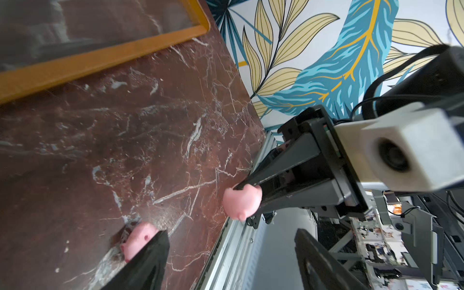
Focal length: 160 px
| range to the pink toy @ (240, 201) from gripper tips (m) | 0.032 |
